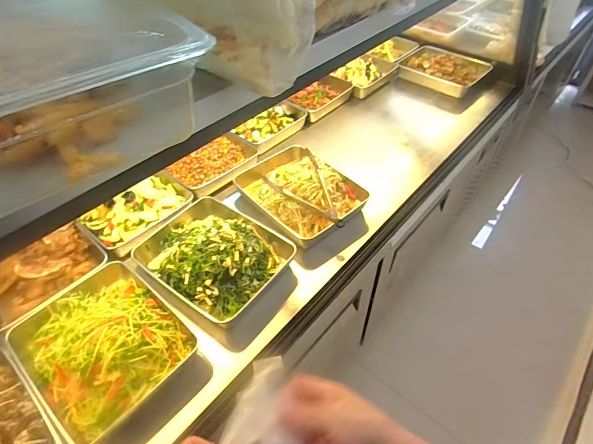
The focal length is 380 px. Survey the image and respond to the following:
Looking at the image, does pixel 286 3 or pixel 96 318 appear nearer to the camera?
pixel 286 3

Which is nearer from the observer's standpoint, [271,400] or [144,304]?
[271,400]

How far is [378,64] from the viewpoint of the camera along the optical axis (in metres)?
1.436

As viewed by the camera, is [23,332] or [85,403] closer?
[85,403]

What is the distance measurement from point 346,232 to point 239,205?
0.297m

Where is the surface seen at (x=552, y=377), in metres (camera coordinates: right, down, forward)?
(0.905, 0.550, 1.324)

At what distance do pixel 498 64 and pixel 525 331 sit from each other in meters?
1.057

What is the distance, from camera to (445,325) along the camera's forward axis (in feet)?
5.059

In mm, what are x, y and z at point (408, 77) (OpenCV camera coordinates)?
(412, -529, 1380)

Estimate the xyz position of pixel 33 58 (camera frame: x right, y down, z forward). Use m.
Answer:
(-0.264, -0.164, 0.384)

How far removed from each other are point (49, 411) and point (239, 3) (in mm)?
673

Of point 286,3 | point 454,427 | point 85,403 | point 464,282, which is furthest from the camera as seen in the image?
point 464,282

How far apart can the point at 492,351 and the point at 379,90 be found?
1110mm

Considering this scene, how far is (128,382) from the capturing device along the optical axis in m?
0.651

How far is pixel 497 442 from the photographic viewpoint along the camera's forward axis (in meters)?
1.241

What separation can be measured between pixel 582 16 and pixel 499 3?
38.8 cm

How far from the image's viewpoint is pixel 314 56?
1.766ft

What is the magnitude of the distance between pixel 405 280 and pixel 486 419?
550mm

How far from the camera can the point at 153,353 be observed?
0.678m

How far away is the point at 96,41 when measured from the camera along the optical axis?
41.8 centimetres

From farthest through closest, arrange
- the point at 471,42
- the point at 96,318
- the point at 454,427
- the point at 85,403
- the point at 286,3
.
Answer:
the point at 471,42 → the point at 454,427 → the point at 96,318 → the point at 85,403 → the point at 286,3

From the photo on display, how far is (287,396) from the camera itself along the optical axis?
405mm

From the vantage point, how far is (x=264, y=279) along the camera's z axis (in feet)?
2.662
